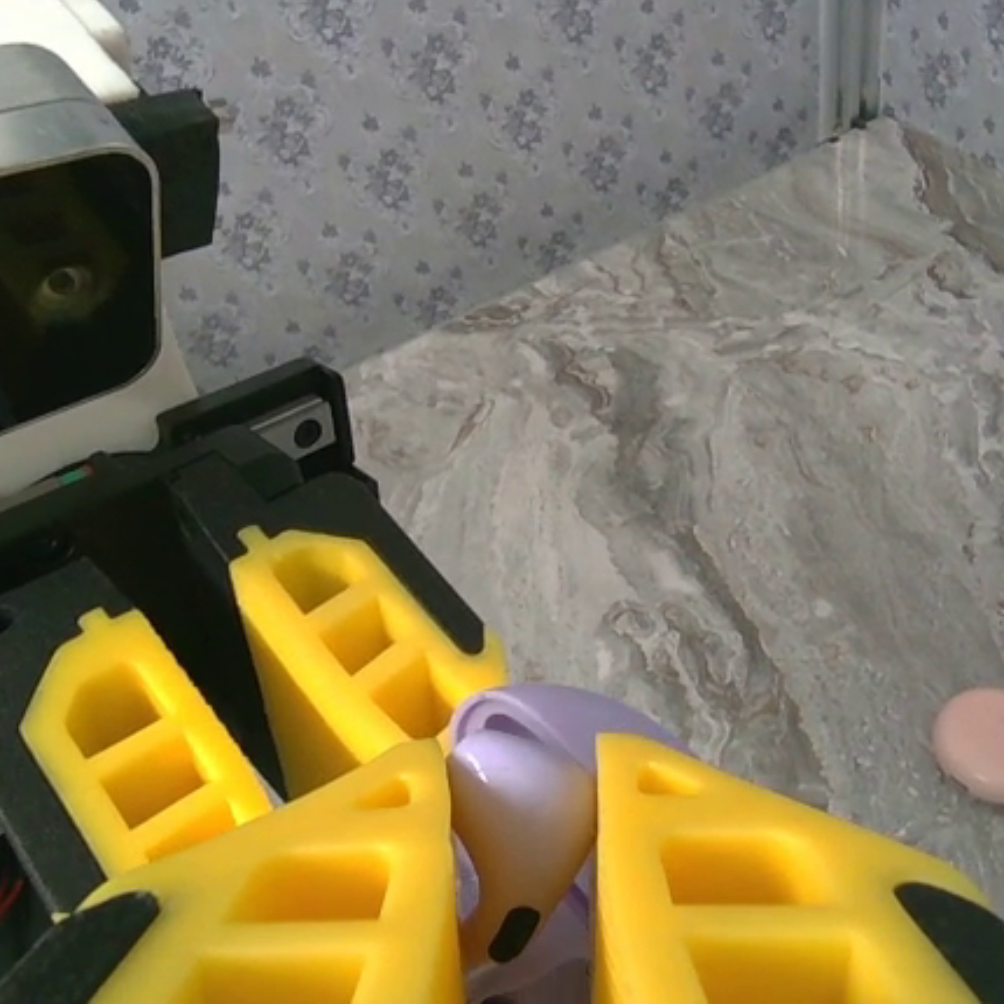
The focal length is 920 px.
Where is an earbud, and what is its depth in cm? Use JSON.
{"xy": [519, 795], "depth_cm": 8.6}
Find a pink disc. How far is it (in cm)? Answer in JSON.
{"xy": [995, 741], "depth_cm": 38.5}
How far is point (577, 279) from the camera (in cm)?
71.2
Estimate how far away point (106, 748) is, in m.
0.111
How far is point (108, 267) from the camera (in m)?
0.112
